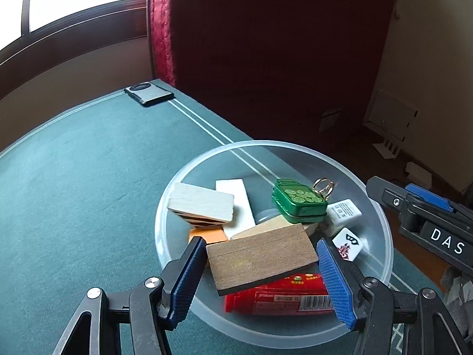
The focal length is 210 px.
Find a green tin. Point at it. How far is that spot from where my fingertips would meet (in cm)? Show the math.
Where the fingertips would meet: at (260, 239), depth ~ 13.1 cm
Green tin: at (298, 199), depth ~ 19.3 cm
Forward = object depth - fingertip depth = 19.3 - 13.1 = 6.2 cm
Right of the fingertips ~ 3.5 cm
Down from the fingertips ~ -2.1 cm
Straight-line distance = sqrt(forward**2 + right**2 + down**2) = sqrt(6.2**2 + 3.5**2 + (-2.1)**2) = 7.4 cm
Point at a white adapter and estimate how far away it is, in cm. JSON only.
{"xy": [343, 214], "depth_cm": 21.1}
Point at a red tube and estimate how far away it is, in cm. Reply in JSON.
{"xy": [284, 296], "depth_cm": 13.9}
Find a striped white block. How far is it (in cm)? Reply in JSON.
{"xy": [201, 205], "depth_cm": 18.5}
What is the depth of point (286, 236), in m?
0.119
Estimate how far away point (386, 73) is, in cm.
144.0
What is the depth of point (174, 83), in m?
0.477
